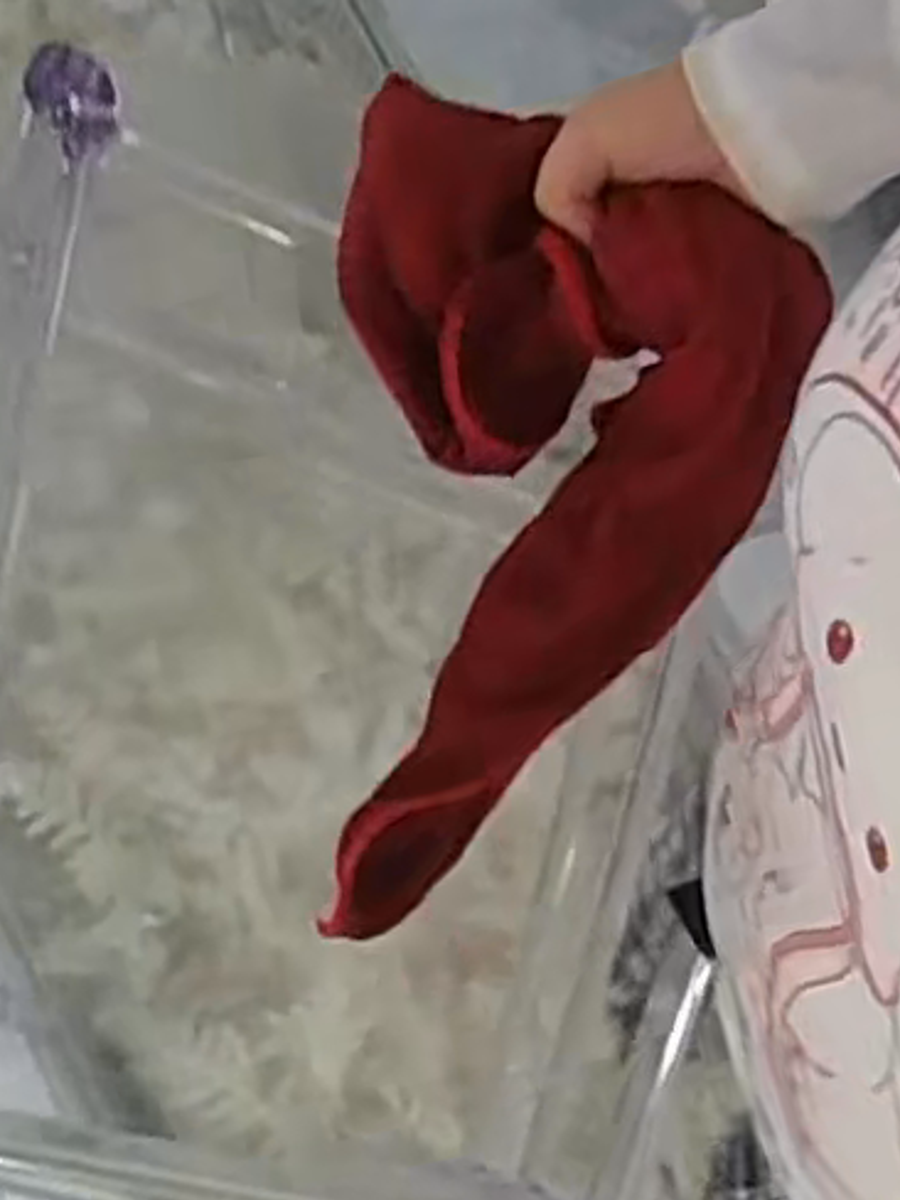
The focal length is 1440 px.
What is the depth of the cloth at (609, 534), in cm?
47.1
